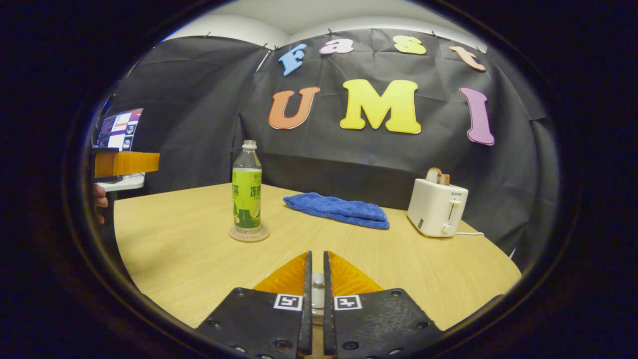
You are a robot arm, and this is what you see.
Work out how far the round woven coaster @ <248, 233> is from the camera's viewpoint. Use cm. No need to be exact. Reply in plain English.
Its depth is about 30 cm.

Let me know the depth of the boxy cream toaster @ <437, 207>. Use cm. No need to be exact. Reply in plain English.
33 cm or so.

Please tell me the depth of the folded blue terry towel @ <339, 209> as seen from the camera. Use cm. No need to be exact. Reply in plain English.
Estimated at 49 cm.

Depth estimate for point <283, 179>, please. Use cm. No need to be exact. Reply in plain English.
Its depth is about 82 cm.

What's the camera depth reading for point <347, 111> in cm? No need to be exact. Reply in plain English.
Somewhere near 66 cm.

